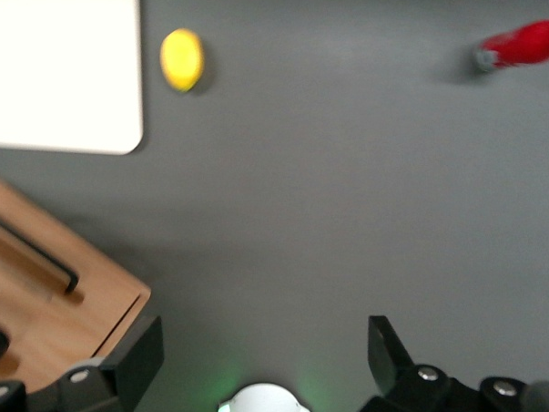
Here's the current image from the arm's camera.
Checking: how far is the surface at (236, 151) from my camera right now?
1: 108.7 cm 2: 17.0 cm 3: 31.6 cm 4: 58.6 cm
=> 4
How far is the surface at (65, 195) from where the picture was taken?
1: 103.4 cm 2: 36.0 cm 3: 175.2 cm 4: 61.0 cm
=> 4
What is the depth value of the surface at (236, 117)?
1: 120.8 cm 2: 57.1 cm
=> 2
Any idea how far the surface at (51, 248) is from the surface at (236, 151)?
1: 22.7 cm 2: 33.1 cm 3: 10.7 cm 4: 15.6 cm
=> 2
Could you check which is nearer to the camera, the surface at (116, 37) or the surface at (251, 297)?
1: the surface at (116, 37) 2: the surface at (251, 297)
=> 1
